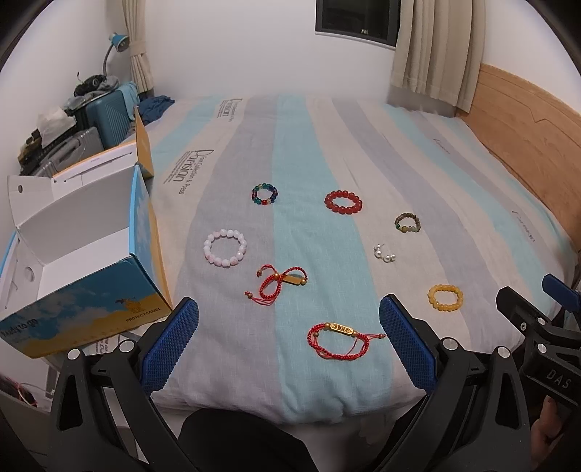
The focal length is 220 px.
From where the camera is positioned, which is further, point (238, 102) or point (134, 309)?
point (238, 102)

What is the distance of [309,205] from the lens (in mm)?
424

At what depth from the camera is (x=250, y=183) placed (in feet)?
1.567

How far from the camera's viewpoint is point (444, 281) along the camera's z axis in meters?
0.306

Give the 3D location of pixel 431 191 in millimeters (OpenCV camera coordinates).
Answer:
(381, -127, 500)

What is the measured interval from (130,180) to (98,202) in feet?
0.261

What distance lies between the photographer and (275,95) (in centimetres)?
104.9

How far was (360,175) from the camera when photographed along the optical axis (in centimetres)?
52.5

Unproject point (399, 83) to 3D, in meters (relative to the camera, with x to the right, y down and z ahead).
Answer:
(0.620, -0.867, 0.909)

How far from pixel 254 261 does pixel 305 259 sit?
76 mm

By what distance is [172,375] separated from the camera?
21.0cm

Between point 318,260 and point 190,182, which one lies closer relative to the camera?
point 318,260

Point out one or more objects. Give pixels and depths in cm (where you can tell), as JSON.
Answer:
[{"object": "red bead bracelet", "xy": [343, 202]}, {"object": "pale pink bead bracelet", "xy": [225, 248]}, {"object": "brown-green bead bracelet", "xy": [408, 222]}, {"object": "gold plate", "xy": [342, 329], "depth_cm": 25.4}, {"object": "open cardboard box", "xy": [90, 232]}, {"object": "striped bed", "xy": [363, 153], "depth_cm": 64.1}]

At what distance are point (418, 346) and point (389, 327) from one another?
0.029 meters

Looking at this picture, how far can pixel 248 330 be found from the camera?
25.2cm

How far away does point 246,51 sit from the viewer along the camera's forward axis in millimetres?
882

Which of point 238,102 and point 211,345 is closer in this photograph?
point 211,345

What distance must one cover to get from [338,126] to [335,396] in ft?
2.900
